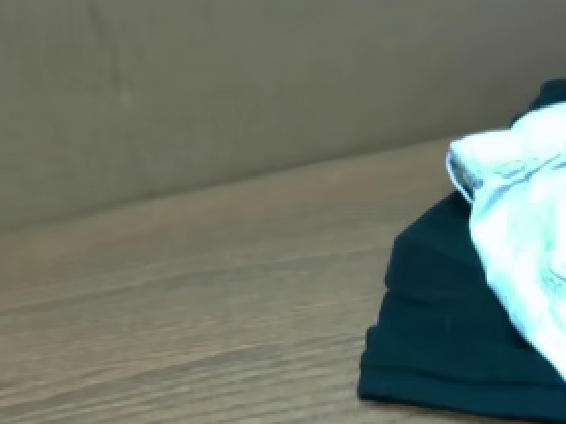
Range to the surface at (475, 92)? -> From the lens, the surface at (475, 92) is about 629 millimetres away.
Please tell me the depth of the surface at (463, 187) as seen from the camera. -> The surface at (463, 187) appears at a camera distance of 494 millimetres.
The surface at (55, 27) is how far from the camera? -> The surface at (55, 27) sits 547 millimetres from the camera.
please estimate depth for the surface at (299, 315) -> The range from the camera to the surface at (299, 315) is 433 millimetres.
